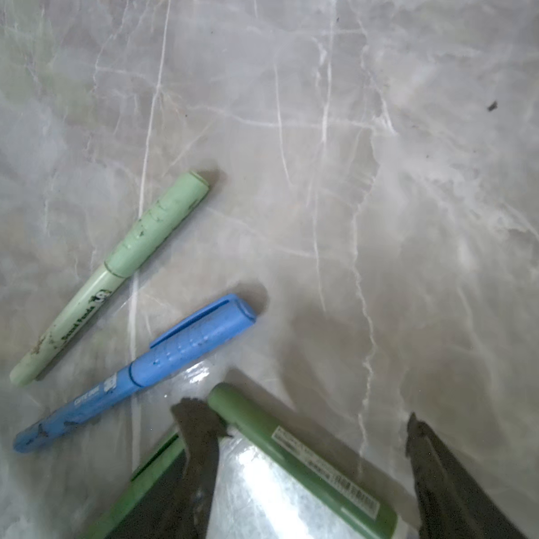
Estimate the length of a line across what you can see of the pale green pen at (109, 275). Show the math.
Real size ≈ 13.7 cm
Opposite edges: (11, 381), (200, 177)
Size in pixels = sqrt((200 - 11)^2 + (381 - 177)^2) = 278 px
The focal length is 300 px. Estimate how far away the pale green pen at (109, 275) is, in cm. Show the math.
Distance = focal length * real size / size in pixels = 300 * 13.7 / 278 = 14.8 cm
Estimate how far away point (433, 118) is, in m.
0.120
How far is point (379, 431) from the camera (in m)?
0.112
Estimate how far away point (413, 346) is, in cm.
11.2
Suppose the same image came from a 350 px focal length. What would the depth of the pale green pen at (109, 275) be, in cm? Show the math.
Distance = focal length * real size / size in pixels = 350 * 13.7 / 278 = 17.2 cm
